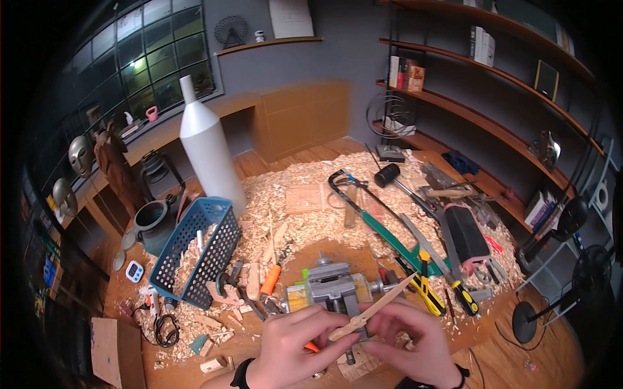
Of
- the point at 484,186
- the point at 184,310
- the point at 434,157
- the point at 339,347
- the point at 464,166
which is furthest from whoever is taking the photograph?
the point at 464,166

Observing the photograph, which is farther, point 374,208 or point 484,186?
point 484,186

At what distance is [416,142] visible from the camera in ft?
4.357

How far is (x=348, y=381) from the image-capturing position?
0.969 feet

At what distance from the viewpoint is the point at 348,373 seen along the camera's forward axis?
0.306 m

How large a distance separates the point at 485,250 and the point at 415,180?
0.361m

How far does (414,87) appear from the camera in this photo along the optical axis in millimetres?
1140

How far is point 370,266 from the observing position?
0.484 m

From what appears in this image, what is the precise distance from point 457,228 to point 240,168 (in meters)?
2.136

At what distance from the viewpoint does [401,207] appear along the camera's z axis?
59.0cm

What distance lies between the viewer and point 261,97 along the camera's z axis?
1.615m

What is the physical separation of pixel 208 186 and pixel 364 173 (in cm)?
52.9

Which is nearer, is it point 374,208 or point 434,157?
point 374,208

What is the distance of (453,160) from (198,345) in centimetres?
158.7

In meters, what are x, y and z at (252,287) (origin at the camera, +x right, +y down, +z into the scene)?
(-0.169, 0.166, 0.427)

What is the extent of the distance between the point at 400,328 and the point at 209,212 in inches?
21.74

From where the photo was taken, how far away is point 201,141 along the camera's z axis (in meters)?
0.387

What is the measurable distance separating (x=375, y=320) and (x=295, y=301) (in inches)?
8.84

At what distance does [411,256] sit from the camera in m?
0.466

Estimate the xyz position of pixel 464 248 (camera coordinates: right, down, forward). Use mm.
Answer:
(380, 87, 442)

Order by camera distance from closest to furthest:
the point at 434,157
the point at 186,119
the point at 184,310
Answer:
the point at 186,119 → the point at 184,310 → the point at 434,157

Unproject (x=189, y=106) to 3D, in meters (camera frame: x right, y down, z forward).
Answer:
(-0.311, -0.254, 0.329)
